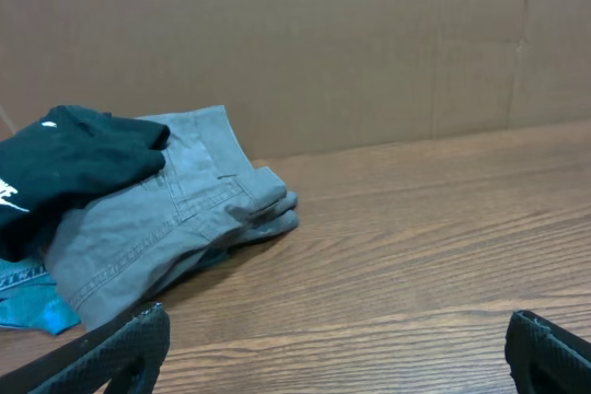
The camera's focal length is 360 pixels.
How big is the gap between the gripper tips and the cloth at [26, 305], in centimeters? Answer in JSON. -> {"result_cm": 37.0}
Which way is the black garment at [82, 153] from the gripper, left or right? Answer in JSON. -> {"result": "left"}
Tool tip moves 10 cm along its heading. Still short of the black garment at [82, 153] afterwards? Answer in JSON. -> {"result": true}
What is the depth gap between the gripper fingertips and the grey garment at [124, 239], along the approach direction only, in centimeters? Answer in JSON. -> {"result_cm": 19.0}
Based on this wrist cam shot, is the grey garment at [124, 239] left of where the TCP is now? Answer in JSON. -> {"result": true}
